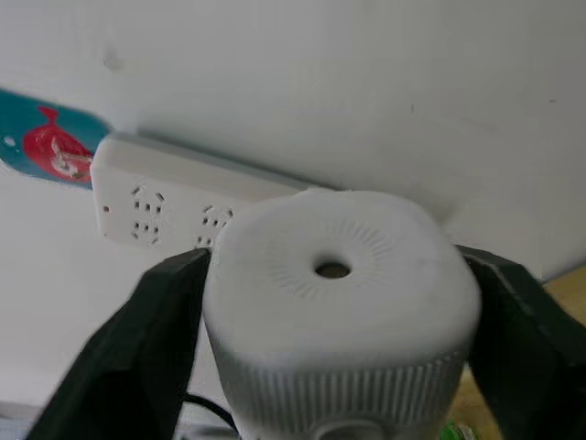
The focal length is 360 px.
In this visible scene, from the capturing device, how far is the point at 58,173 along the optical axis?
233 mm

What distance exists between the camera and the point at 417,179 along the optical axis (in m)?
0.23

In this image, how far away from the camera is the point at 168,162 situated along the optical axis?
7.83 inches

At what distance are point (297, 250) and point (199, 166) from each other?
0.14 m

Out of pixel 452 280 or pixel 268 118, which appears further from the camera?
pixel 268 118

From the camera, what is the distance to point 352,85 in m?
0.18

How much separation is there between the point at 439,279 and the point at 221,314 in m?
0.04

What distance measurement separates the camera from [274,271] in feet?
0.26

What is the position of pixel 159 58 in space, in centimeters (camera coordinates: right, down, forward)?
(-6.5, -8.1, 17.4)

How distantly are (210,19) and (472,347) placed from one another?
163 millimetres

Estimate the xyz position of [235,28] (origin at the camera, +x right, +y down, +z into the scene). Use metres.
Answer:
(-0.026, -0.089, 0.161)

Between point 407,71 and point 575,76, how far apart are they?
0.276 ft

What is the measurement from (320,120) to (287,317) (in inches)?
5.86

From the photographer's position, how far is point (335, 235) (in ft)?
0.29

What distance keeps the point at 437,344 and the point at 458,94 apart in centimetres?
15.7

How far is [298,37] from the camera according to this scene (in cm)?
16.3

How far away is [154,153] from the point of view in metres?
0.20

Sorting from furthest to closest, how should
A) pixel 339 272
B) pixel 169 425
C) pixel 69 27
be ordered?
pixel 69 27
pixel 339 272
pixel 169 425

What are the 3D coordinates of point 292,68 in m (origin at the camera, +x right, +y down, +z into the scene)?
(0.000, -0.076, 0.175)

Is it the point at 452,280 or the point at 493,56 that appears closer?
the point at 452,280

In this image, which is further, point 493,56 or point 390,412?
point 493,56

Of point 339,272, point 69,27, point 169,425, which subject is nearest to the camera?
point 169,425

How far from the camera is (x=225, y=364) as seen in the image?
70 millimetres
